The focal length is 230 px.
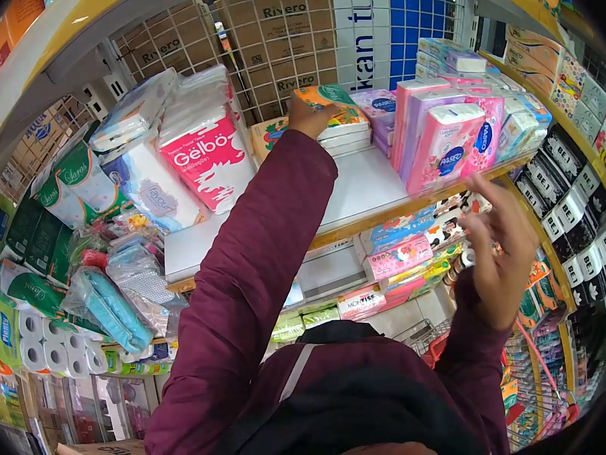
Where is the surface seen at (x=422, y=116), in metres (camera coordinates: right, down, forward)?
(0.153, -0.139, 0.243)

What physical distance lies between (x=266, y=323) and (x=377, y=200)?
241 millimetres

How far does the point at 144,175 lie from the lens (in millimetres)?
253

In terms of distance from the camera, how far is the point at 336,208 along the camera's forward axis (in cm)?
35.4

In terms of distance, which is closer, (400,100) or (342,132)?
(400,100)

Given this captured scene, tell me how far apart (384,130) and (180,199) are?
34.6 centimetres

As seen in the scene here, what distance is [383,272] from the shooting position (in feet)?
2.06

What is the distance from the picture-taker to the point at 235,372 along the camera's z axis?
0.622ft

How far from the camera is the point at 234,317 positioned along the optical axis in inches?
8.74

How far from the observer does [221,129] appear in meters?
0.25

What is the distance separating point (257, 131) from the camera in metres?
0.45

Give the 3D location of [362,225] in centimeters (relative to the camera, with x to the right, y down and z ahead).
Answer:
(9.1, -0.3, 34.8)

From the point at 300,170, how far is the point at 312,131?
2.51 inches

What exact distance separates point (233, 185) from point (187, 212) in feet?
0.29

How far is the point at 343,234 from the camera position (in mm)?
346

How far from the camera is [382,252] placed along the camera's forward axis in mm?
650

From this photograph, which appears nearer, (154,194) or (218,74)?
(154,194)

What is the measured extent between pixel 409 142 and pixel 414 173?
0.05 metres

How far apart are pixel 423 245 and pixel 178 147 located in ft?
2.21

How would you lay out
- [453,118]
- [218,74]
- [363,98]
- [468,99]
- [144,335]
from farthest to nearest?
[144,335]
[363,98]
[218,74]
[468,99]
[453,118]

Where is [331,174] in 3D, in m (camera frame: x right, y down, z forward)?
(0.040, -0.073, 0.318)

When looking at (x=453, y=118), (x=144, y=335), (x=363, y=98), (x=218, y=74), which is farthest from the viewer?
(x=144, y=335)

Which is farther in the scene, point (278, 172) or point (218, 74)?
point (218, 74)
